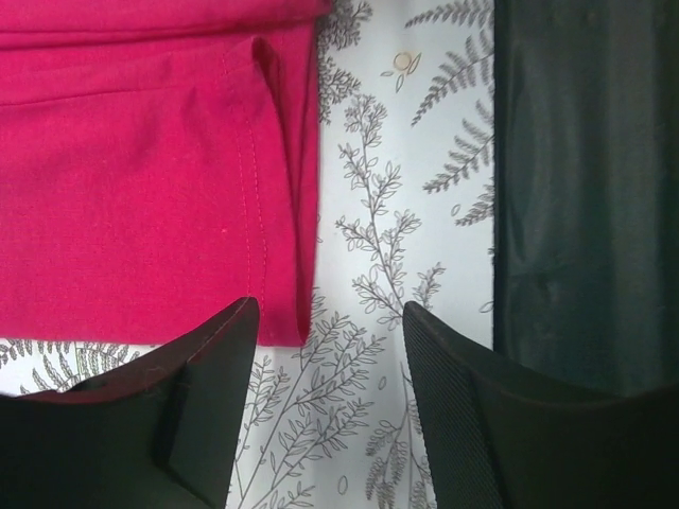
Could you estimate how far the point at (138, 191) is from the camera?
181 mm
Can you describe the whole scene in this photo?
A folded bright pinkish-red fabric item with visible stitching lies on a white surface printed with dark botanical line drawings. A dark, smooth panel-like object runs along the right side. Two black gripper fingers reach in from the bottom of the view.
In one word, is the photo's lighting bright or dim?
Bright
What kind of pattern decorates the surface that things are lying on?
Leafy plant sprigs and ferns
